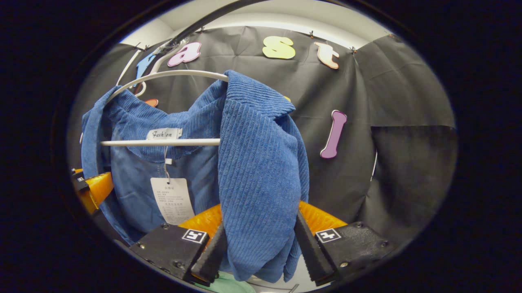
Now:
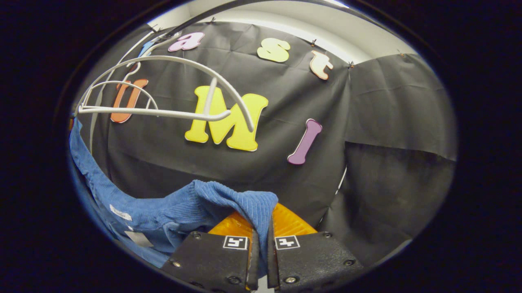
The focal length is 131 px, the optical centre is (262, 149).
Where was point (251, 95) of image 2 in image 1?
hidden
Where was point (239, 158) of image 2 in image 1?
hidden
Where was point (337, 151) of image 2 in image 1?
[365, 137]
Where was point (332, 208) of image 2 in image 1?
[369, 196]
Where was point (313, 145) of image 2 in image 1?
[342, 136]
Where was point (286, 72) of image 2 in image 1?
[298, 67]
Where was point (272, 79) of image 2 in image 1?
[287, 77]
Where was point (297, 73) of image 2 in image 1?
[309, 67]
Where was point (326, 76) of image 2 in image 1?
[336, 65]
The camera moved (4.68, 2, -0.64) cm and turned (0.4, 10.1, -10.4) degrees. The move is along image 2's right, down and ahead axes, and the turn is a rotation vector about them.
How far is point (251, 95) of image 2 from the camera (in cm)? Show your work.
In image 1: hidden, so can't triangulate
Depth by eye ≈ 56.8 cm
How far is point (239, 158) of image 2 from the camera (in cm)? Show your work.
In image 1: hidden, so can't triangulate
Depth by eye ≈ 61.1 cm
